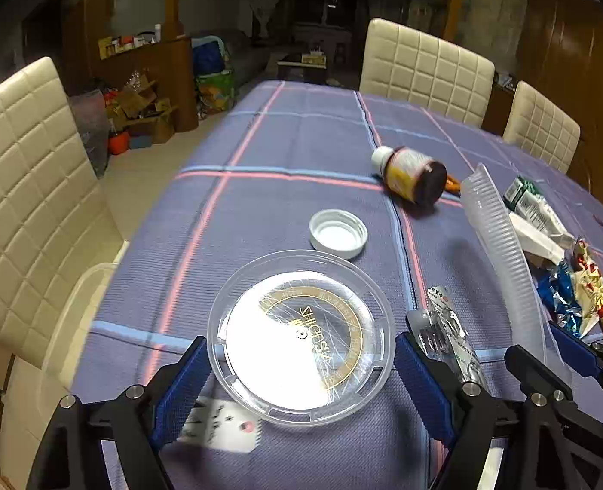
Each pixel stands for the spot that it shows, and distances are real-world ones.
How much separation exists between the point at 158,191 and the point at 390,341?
165.1 centimetres

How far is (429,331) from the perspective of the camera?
0.143 metres

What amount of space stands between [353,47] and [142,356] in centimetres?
618.3

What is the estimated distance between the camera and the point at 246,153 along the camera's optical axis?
10.55 inches

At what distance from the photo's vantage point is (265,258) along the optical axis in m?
0.161

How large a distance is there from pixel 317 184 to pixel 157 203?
147 millimetres

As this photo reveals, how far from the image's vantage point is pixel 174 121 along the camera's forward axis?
1928 millimetres

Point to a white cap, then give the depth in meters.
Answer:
[338,234], 0.186 meters

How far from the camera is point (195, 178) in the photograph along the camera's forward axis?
0.766 feet

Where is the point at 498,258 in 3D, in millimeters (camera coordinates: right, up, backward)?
(119, -6, -127)

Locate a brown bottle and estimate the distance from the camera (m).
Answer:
(412, 175), 0.197 m

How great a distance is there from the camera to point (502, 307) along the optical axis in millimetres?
162

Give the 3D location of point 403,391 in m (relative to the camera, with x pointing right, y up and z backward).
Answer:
(0.056, -0.079, -0.121)

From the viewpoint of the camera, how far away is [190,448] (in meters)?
0.091

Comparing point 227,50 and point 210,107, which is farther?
point 227,50

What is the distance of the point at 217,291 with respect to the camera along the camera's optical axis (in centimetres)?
15.5

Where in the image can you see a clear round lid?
(300,343)

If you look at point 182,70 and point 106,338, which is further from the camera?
point 182,70

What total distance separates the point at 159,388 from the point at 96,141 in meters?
2.242

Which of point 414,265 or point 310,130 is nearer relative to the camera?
point 414,265
